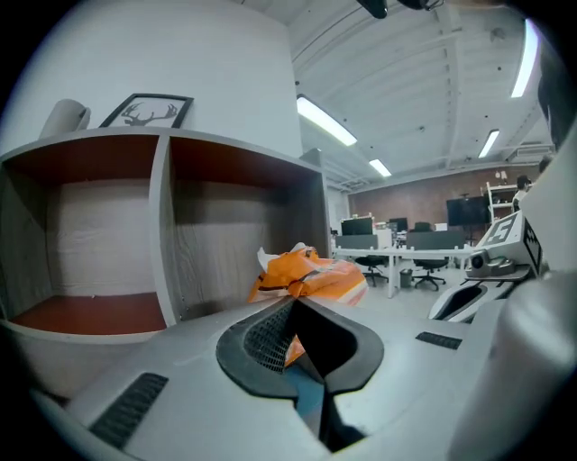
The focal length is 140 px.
In three-dimensional space, how far apart are point x=373, y=278 and point x=311, y=138 (metres)?
Answer:
It's about 3.02 m.
Of point x=280, y=335 and point x=416, y=211, which is a longer way from the camera?
Answer:
The farther one is point x=416, y=211.
What's the distance from my viewpoint to point x=381, y=291 (metres)?
Answer:
2.04 m or so.
Depth check: is point x=349, y=175 in front of point x=239, y=117 from the camera's point of view?
Answer:
no
